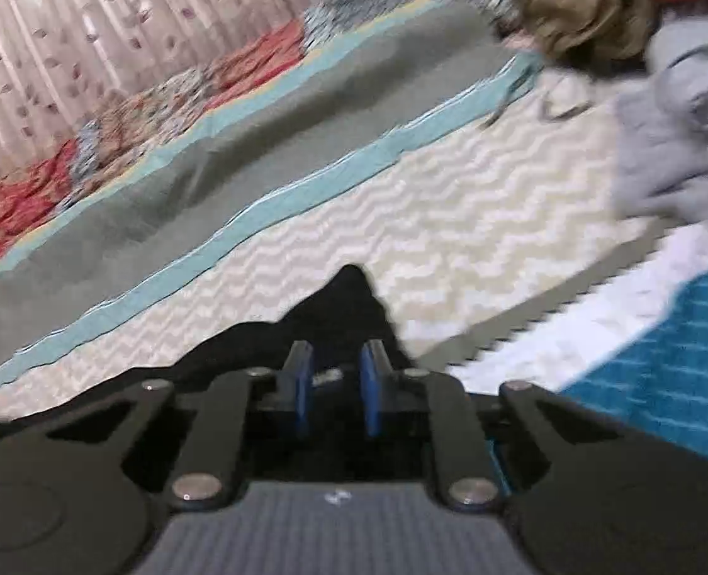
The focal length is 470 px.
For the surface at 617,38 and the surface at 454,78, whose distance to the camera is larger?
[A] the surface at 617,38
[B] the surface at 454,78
B
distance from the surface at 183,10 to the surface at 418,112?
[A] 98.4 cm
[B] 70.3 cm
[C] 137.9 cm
A
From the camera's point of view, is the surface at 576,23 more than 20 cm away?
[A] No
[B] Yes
B
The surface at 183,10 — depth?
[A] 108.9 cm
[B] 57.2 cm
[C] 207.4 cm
A
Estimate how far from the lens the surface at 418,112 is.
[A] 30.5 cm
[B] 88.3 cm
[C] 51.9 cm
C
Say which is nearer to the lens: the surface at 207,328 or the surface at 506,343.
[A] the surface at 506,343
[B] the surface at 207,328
A
